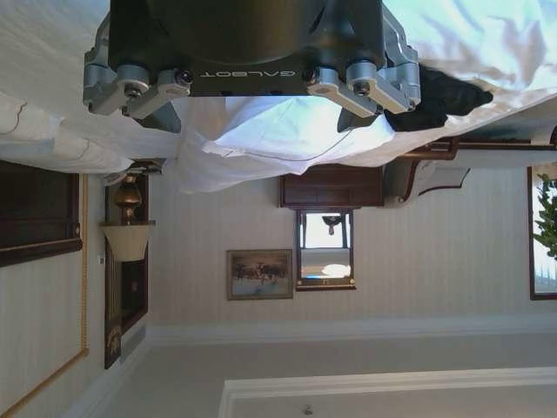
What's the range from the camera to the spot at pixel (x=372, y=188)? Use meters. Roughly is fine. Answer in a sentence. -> From the viewpoint of this photo, the spot at pixel (x=372, y=188) is 3.8 m away.
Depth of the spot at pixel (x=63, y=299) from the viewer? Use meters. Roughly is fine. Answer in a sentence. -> In camera coordinates, the spot at pixel (x=63, y=299) has a depth of 2.3 m.
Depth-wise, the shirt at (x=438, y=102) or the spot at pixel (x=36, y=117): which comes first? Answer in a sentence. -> Comparing the shirt at (x=438, y=102) and the spot at pixel (x=36, y=117), the smaller distance from the camera belongs to the shirt at (x=438, y=102).
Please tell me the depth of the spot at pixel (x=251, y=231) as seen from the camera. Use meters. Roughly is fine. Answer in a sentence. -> In camera coordinates, the spot at pixel (x=251, y=231) has a depth of 4.2 m.
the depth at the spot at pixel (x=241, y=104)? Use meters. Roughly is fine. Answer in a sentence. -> The camera is separated from the spot at pixel (x=241, y=104) by 0.7 m.
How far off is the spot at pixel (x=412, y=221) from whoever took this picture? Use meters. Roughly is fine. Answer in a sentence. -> In camera coordinates, the spot at pixel (x=412, y=221) has a depth of 4.3 m.
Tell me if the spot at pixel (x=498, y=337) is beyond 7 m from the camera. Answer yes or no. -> no
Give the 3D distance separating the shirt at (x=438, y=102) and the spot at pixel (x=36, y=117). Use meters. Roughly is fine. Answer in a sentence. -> The spot at pixel (x=36, y=117) lies at a distance from the shirt at (x=438, y=102) of about 1.3 m.
